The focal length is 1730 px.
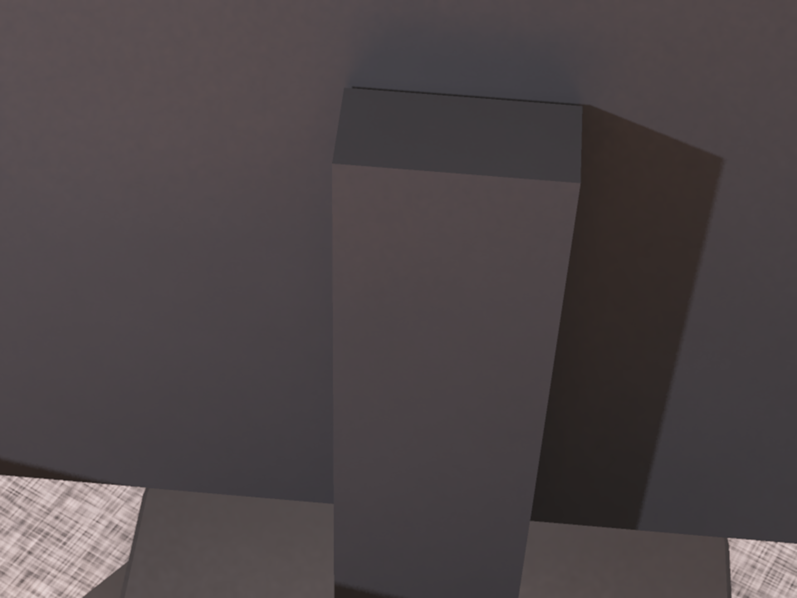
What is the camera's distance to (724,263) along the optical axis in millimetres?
434

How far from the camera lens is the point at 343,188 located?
388mm

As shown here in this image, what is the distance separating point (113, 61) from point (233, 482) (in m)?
0.168

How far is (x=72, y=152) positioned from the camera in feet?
1.391

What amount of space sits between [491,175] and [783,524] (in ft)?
0.629

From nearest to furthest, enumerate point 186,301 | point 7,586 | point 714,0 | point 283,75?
point 714,0 → point 283,75 → point 186,301 → point 7,586

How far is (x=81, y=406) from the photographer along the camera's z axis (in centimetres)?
50.3

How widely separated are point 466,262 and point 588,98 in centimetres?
4.7

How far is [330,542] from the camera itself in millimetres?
635

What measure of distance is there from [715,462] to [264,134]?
6.78 inches

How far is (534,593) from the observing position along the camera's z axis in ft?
2.045

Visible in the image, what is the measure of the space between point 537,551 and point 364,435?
0.644 feet

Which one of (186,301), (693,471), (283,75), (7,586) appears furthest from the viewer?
(7,586)

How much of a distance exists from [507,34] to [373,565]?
0.185 metres

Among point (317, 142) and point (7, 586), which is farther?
point (7, 586)

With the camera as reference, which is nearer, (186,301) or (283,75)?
(283,75)

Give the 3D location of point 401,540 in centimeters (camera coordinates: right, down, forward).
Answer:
(0.1, 6.9, 49.4)

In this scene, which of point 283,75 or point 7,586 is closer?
point 283,75

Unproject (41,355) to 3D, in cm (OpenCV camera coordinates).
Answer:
(-10.1, 1.6, 48.7)

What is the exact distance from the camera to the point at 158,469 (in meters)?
0.524

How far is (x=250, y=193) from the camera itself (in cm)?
43.0

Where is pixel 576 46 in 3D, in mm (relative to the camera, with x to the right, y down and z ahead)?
(40, -56, 385)

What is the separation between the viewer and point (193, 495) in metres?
0.647
